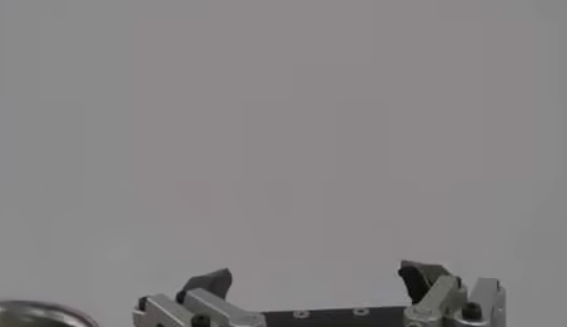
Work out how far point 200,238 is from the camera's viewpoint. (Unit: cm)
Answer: 51.0 cm
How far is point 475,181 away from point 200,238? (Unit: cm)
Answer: 32.0 cm
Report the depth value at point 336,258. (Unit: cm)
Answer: 45.5 cm
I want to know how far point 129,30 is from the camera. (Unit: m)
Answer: 0.536 m
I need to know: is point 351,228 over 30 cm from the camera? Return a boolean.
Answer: true
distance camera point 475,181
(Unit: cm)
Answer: 40.6 cm
